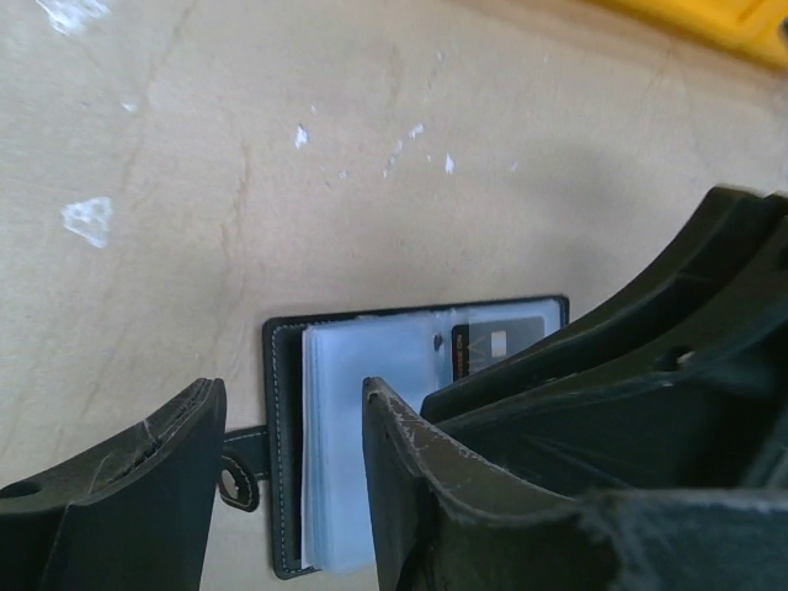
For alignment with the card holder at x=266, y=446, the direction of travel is left.
